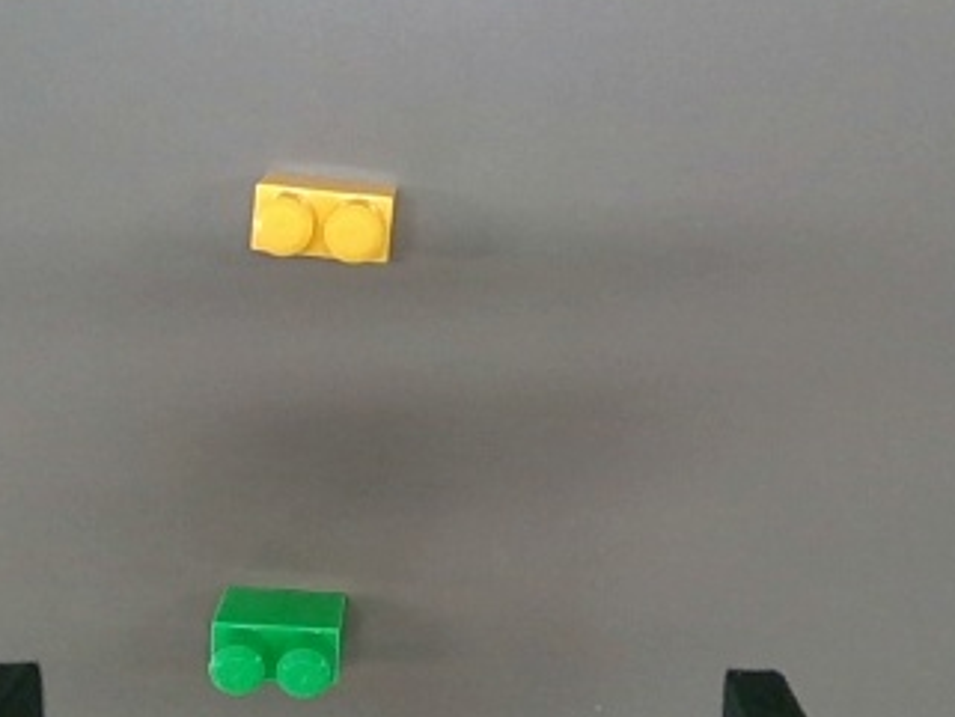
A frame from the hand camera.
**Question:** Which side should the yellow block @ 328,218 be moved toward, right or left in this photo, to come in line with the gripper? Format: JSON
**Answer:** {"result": "right"}

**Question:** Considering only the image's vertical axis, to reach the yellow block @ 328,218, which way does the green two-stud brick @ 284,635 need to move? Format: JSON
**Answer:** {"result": "up"}

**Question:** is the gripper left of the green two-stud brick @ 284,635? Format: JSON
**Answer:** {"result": false}

